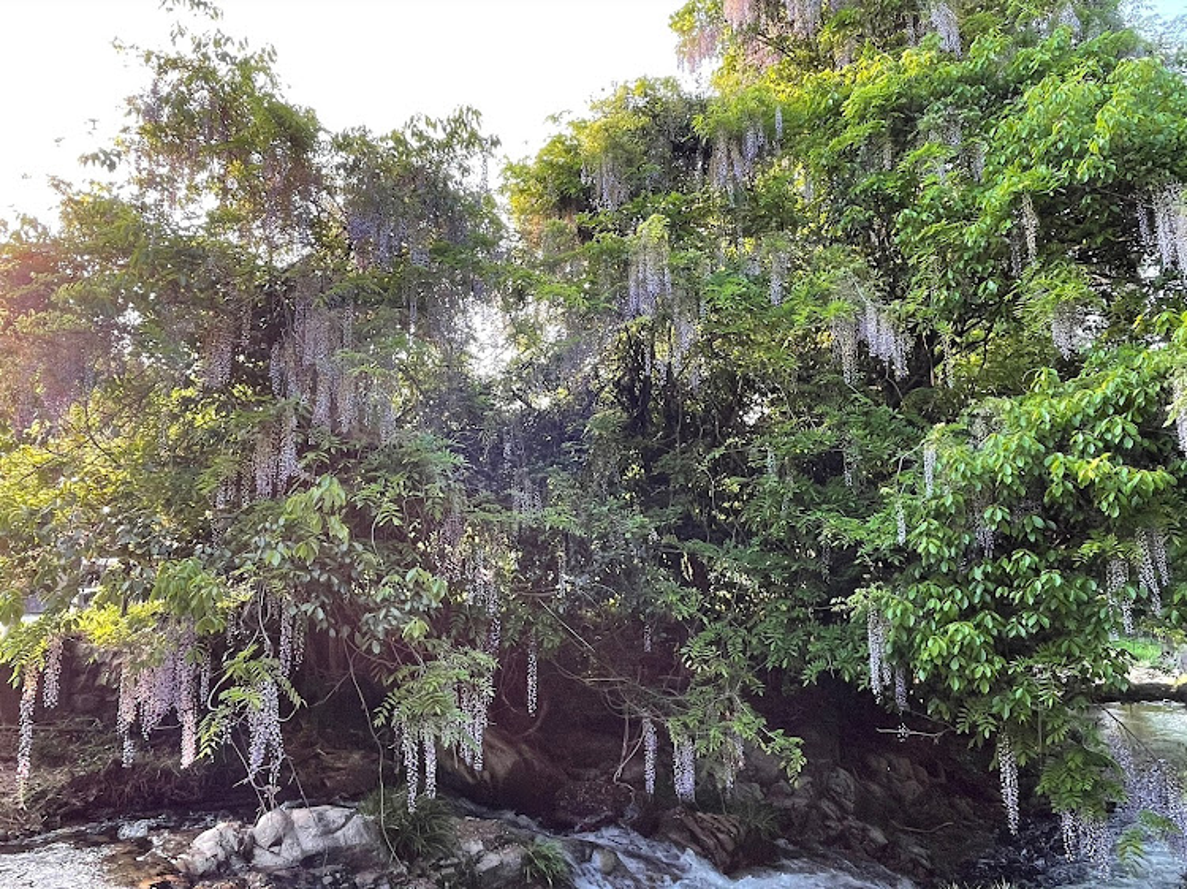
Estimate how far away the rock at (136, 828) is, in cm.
544.9
